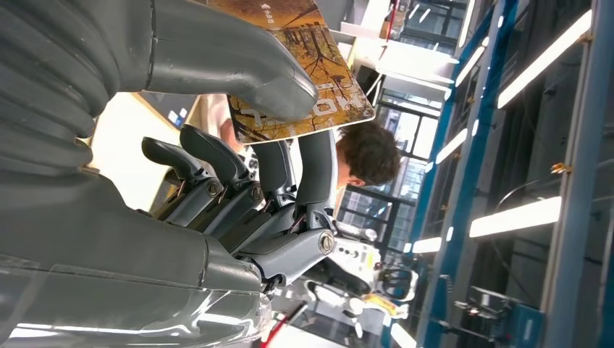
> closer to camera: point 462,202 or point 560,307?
point 560,307
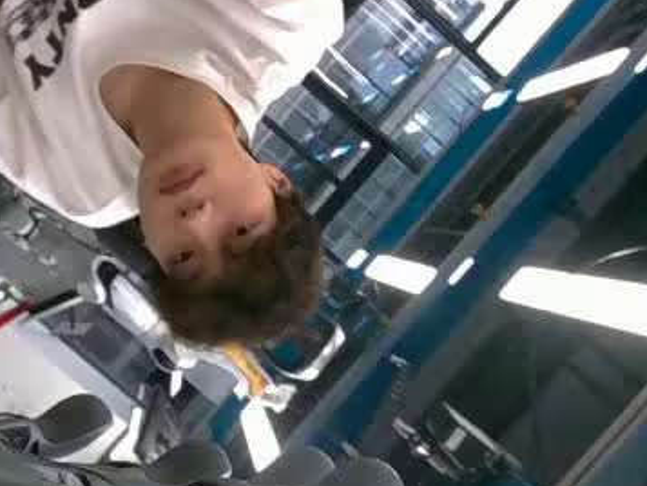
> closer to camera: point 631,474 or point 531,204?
point 631,474
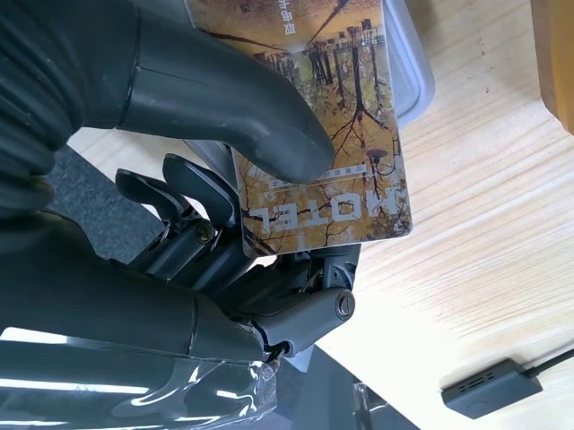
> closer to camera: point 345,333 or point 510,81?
point 510,81
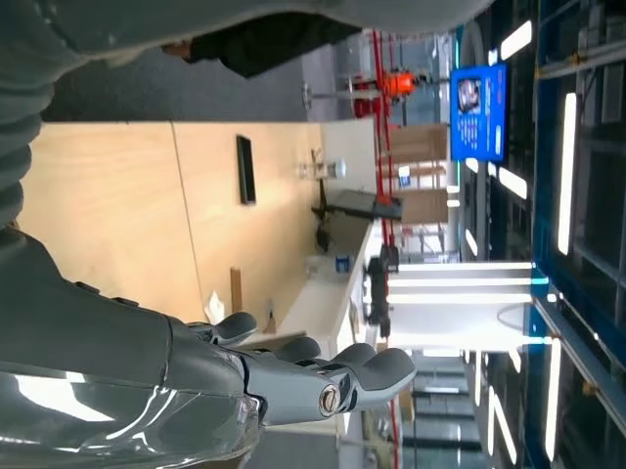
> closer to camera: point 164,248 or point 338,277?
point 164,248
